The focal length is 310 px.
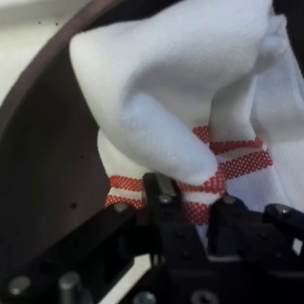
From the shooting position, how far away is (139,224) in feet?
0.39

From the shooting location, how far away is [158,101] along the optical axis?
0.13 meters

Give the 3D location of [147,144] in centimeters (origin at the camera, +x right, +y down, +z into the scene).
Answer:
(-0.2, -0.3, 12.7)

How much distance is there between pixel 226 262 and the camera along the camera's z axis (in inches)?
3.93

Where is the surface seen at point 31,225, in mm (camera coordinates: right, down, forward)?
(-82, 50, 205)

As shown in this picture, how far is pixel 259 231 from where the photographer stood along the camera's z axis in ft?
0.35

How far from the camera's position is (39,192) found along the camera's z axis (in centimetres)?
20.0

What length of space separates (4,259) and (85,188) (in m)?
0.07

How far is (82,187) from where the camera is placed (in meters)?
0.21

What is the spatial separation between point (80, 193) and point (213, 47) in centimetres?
12.9

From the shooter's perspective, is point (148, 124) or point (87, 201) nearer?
point (148, 124)

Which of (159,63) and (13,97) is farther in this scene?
(13,97)

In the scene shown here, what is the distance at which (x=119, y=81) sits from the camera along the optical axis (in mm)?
114

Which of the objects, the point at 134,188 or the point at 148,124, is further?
the point at 134,188

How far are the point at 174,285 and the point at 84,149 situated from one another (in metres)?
0.13

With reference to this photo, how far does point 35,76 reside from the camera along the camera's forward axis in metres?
0.15

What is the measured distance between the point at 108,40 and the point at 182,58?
0.097 ft
